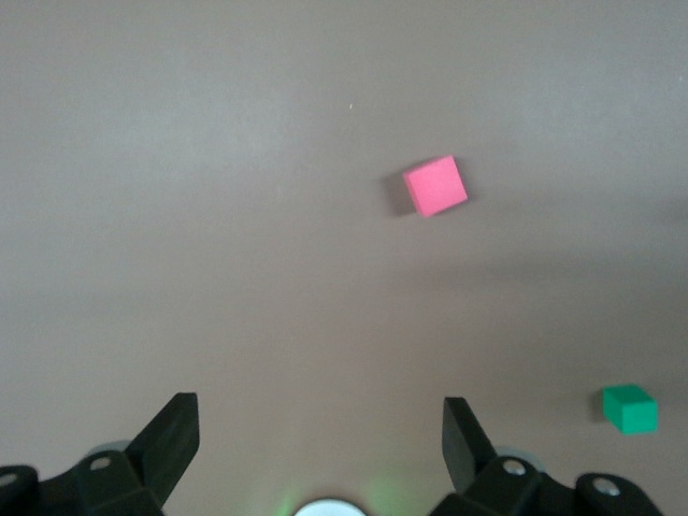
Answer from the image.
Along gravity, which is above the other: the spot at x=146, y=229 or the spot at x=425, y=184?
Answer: The spot at x=425, y=184.
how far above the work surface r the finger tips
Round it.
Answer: 45 cm.
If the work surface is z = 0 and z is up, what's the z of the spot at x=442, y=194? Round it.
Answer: 6 cm.
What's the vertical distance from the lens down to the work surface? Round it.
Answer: 60 cm.
